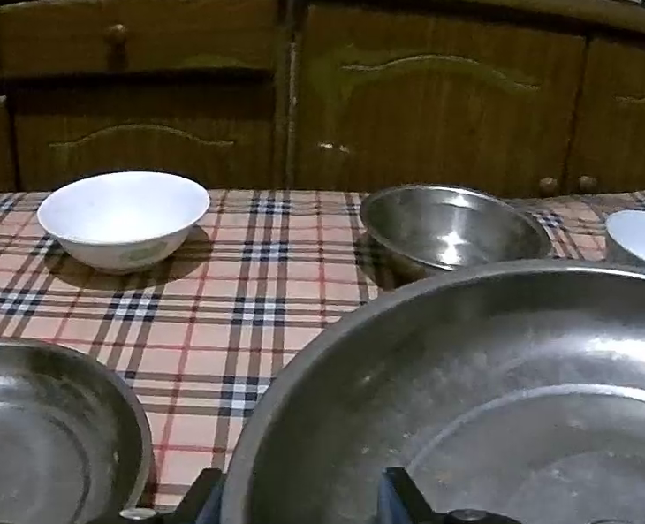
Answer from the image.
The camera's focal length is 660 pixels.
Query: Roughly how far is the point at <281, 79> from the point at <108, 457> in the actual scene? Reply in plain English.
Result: The point at <281, 79> and the point at <108, 457> sit about 59.8 cm from each other.
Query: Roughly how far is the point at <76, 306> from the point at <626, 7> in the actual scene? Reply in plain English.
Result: The point at <76, 306> and the point at <626, 7> sit about 76.0 cm from each other.
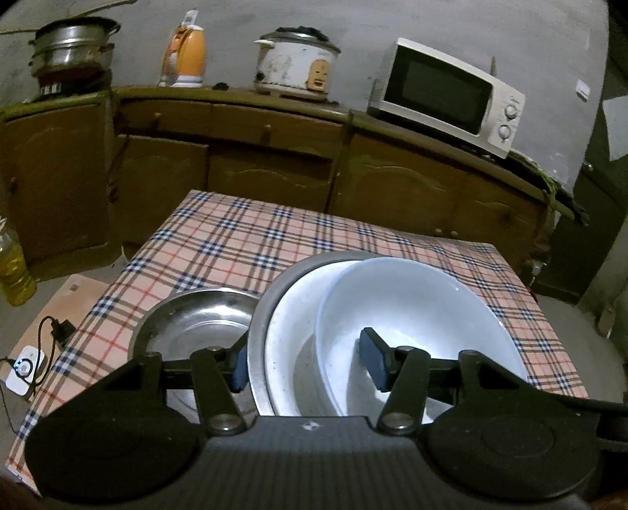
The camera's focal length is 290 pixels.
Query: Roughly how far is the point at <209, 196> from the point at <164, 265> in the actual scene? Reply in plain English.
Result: The point at <209, 196> and the point at <164, 265> sit about 29.9 cm from each other.
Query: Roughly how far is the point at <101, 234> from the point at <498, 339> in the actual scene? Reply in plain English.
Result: The point at <101, 234> and the point at <498, 339> sit about 120.7 cm from each other.
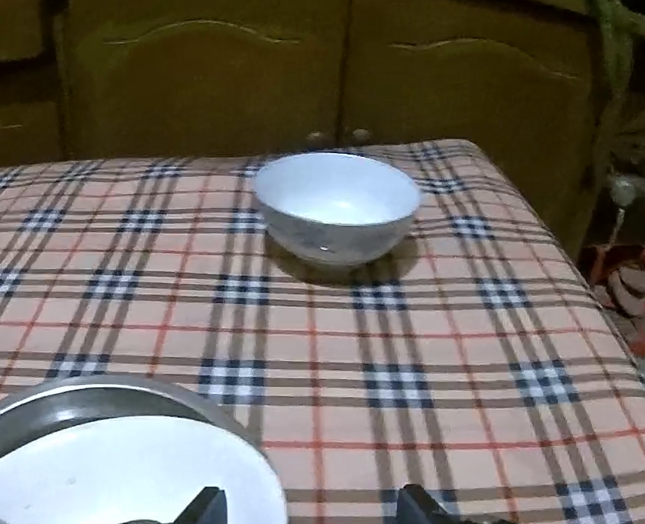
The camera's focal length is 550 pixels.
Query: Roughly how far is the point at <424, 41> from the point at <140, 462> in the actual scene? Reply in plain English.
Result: The point at <424, 41> and the point at <140, 462> sit about 63.0 cm from each other.
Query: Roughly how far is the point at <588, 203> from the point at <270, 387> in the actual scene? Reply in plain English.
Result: The point at <588, 203> and the point at <270, 387> sit about 69.1 cm from each other.
